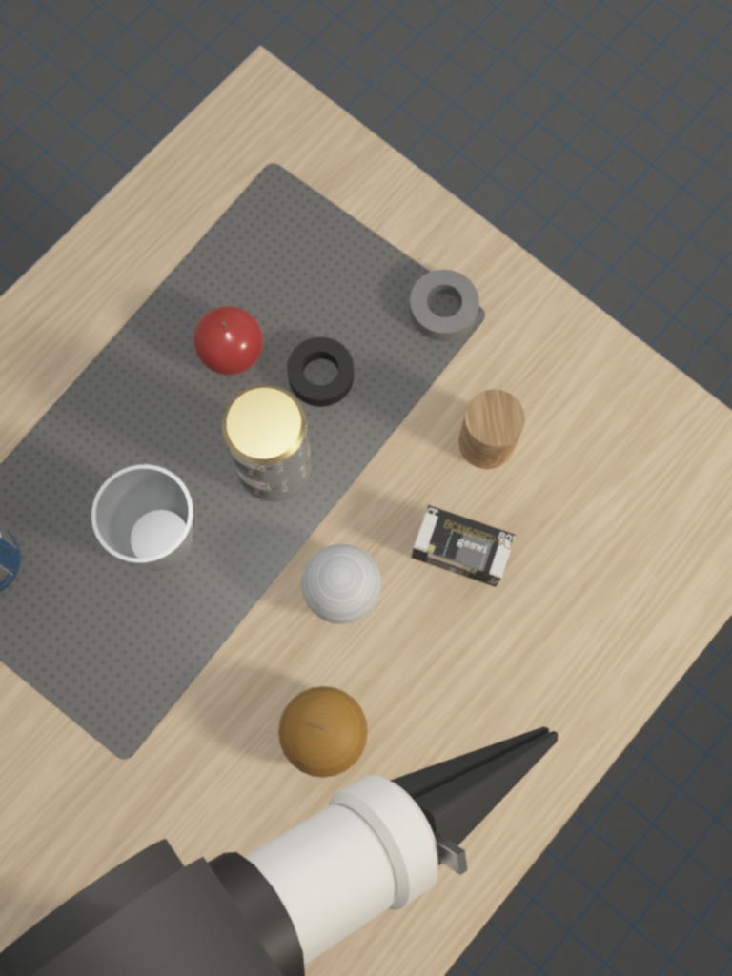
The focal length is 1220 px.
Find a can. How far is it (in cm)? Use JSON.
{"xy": [268, 442], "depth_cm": 95.2}
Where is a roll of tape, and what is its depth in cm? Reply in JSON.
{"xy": [453, 288], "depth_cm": 110.2}
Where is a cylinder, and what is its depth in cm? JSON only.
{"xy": [491, 429], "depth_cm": 101.2}
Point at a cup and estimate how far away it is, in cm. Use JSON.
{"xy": [145, 517], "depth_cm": 105.7}
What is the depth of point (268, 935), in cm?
58.7
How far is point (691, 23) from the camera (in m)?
1.905
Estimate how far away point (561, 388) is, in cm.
109.5
